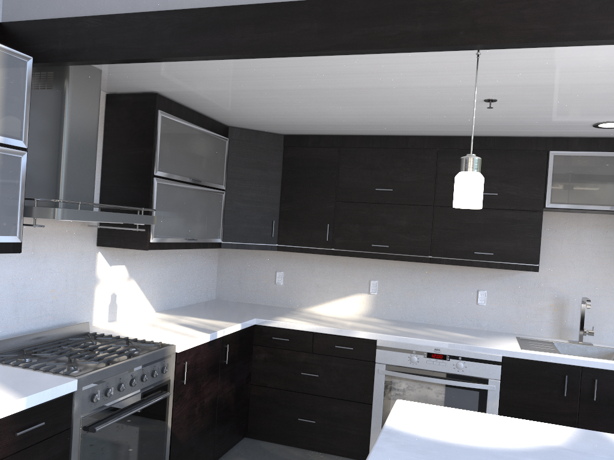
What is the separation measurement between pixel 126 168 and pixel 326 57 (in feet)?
4.82

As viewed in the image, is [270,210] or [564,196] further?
[270,210]

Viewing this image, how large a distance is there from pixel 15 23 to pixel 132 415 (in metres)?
1.87

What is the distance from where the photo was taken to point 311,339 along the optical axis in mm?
3708

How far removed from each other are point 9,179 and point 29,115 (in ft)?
0.93

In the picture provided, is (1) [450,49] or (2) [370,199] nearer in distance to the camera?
(1) [450,49]

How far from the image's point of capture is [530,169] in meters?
3.59

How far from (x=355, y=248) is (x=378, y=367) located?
90 centimetres

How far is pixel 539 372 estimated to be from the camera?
3.26m

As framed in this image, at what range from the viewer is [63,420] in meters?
2.08

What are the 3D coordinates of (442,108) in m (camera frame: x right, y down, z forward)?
(0.77, -0.73, 3.01)

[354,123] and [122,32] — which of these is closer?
[122,32]

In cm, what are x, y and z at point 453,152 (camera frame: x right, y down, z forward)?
(103, -61, 375)

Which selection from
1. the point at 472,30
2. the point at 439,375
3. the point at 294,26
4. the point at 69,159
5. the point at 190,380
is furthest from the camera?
the point at 439,375

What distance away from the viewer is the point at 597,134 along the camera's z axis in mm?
3404

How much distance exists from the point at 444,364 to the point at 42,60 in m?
2.80

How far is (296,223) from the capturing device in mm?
4103

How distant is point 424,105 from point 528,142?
1057 millimetres

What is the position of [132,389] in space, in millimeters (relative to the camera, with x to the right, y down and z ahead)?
(-819, 710, 2500)

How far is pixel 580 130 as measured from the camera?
332cm

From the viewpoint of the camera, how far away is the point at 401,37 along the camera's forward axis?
1.85 m

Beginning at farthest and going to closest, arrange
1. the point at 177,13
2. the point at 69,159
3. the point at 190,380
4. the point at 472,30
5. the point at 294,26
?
the point at 190,380, the point at 69,159, the point at 177,13, the point at 294,26, the point at 472,30

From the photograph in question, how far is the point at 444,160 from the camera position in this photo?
377cm
